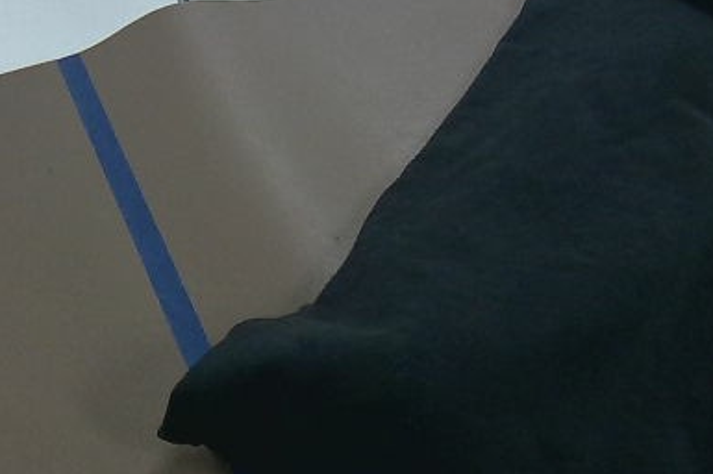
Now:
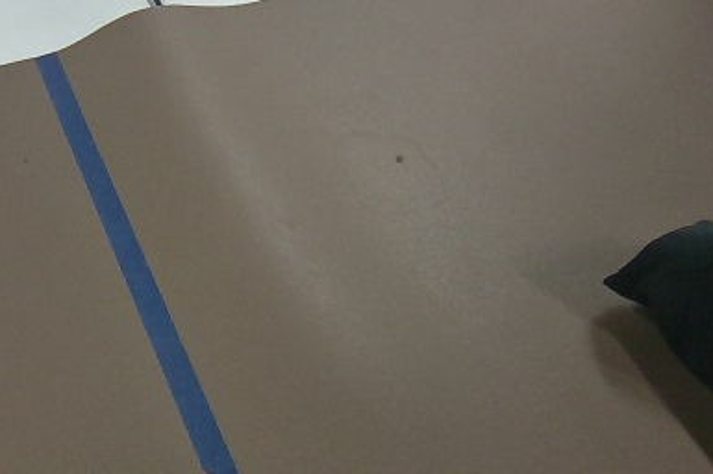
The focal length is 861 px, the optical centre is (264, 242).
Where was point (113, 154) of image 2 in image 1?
[142, 163]
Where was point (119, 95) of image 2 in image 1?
[147, 98]
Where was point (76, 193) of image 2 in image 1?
[104, 206]
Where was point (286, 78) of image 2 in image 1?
[324, 76]
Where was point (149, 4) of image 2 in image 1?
out of view
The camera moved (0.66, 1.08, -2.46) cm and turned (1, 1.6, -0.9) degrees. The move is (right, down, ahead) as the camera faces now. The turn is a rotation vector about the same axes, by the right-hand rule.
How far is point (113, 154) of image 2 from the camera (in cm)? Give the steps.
Match in image 1: (142, 163)
Lens distortion: small
Corrected for the turn = (142, 163) rotated by (-1, -1.6, 0.9) degrees = (119, 176)
Parallax in y = 176 - 154 = 22 px
Pixels from centre = 176 - 242 = -66 px
Depth = (focal length × move down - pixels from centre × move ahead) / parallax = (861 × 1.08 - (-66) × (-2.46)) / 22 = (929.88 - 162.36) / 22 = 767.52 / 22 = 34.9 cm
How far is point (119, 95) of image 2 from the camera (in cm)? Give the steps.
Match in image 1: (147, 98)
Lens distortion: small
Corrected for the turn = (147, 98) rotated by (-1, -1.6, 0.9) degrees = (125, 111)
Parallax in y = 111 - 95 = 16 px
Pixels from centre = 111 - 242 = -131 px
Depth = (focal length × move down - pixels from centre × move ahead) / parallax = (861 × 1.08 - (-131) × (-2.46)) / 16 = (929.88 - 322.26) / 16 = 607.62 / 16 = 38.0 cm
